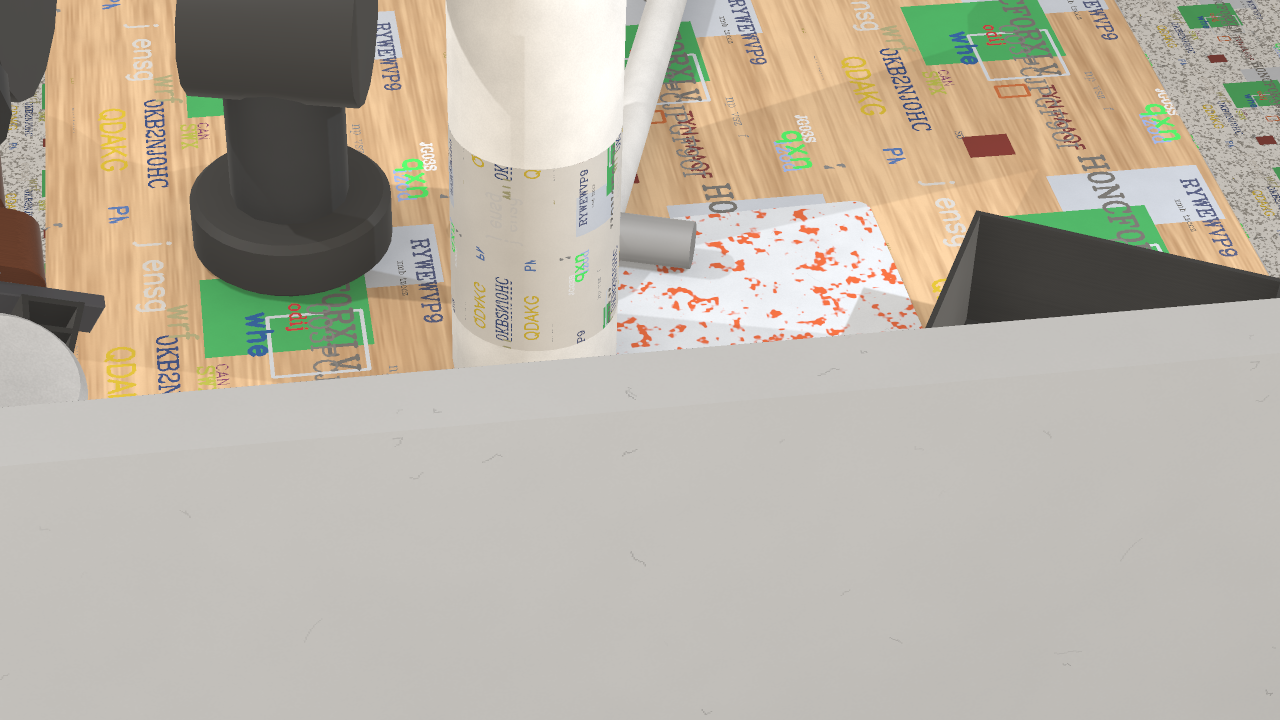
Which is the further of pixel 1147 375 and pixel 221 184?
pixel 221 184

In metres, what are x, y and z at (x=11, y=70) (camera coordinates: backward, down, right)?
(-1.041, -0.111, -0.241)

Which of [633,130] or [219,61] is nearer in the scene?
[219,61]

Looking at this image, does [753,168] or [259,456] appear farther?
[753,168]

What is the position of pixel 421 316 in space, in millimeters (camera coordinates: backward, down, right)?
(-1491, -24, -120)

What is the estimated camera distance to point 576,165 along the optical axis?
1.338 m

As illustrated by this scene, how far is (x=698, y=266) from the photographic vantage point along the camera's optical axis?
5.023 ft

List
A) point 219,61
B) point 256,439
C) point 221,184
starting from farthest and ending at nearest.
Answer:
point 221,184 → point 219,61 → point 256,439

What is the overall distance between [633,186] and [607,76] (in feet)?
0.894

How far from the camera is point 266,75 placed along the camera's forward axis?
1.421 meters

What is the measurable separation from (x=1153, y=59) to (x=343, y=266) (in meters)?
2.005

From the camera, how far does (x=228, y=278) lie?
1500 mm

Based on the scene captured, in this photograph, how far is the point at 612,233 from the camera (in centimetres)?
139.0

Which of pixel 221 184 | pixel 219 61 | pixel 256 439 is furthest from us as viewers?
pixel 221 184

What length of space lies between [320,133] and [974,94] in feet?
1.423

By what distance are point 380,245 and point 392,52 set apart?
8.56 inches

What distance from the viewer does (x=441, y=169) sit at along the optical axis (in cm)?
159.8

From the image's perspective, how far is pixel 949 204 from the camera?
1585mm

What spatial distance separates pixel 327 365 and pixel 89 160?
0.788 ft

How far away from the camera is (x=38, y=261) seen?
0.988 meters

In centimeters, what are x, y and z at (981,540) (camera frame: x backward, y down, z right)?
(-66.0, 4.4, 8.3)

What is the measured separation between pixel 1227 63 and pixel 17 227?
2.525m

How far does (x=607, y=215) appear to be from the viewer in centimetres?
137.6
